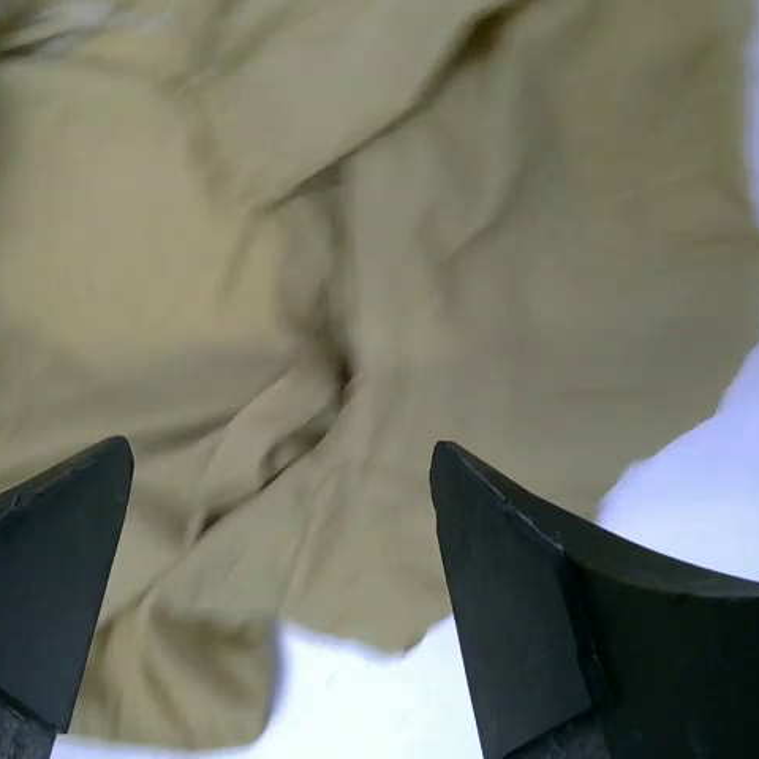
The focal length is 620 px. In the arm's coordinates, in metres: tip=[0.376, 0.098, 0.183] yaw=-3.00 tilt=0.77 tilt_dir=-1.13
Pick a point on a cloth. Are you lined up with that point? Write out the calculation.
Cloth: pixel (290, 244)
Spot straight below the gripper: (375, 373)
Gap right in the picture ≈ -0.048 m
Gap up in the picture ≈ 0.058 m
Picture right, in the arm's axes = (cos(yaw), sin(yaw)) = (cos(-3.00), sin(-3.00)) = (-0.990, -0.141)
Picture up, in the arm's axes = (-sin(yaw), cos(yaw)) = (0.141, -0.990)
Move = gap right × picture right + gap up × picture up = -0.048 × (-0.990, -0.141) + 0.058 × (0.141, -0.990) = (0.056, -0.051) m
Goal = tip + move = (0.376, 0.098) + (0.056, -0.051) = (0.432, 0.047) m
Distance to move = √(0.056² + (-0.051)²) = 0.076 m
Lined up (within 0.02 m)? 0.076 ≥ 0.02, so no
